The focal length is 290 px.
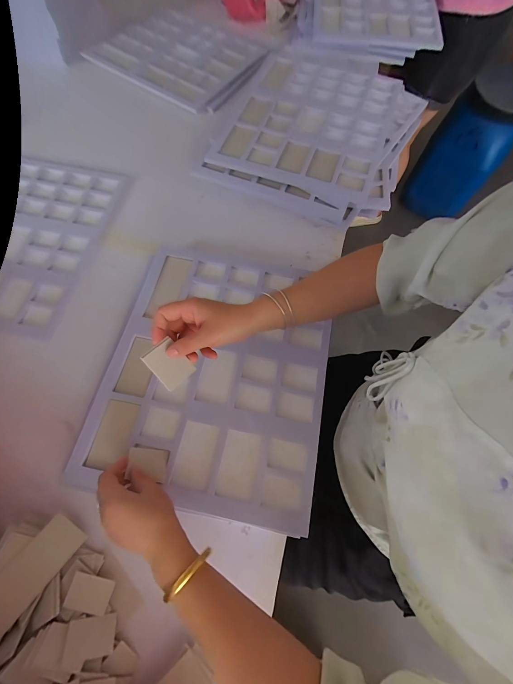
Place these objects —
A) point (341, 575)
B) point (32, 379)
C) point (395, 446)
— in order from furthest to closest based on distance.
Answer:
point (32, 379) > point (341, 575) > point (395, 446)

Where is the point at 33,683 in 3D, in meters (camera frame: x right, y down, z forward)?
(-0.247, 0.379, 0.310)

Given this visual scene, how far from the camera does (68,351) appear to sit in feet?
1.674

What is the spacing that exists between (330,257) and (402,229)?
118.8 cm

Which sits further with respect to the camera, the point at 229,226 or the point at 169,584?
the point at 229,226

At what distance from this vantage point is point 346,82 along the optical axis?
0.701 metres

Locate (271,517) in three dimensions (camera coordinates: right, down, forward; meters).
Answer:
(0.020, 0.240, 0.386)

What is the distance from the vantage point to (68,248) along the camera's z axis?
0.594 metres

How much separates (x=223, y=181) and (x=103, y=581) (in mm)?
721

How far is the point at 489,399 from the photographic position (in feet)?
0.618

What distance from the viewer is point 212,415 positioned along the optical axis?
440mm

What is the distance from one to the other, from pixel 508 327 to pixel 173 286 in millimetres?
478

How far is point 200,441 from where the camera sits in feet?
1.402

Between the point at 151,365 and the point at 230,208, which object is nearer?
the point at 151,365

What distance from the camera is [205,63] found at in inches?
32.90

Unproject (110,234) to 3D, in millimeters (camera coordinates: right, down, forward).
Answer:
(-315, -229, 614)

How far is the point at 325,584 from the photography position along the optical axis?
17.38 inches

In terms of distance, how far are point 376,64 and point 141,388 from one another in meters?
1.121

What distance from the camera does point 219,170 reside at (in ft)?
2.020

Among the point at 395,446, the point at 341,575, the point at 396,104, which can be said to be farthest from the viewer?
the point at 396,104

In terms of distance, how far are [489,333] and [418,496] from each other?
136 mm

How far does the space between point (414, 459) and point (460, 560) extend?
0.067m
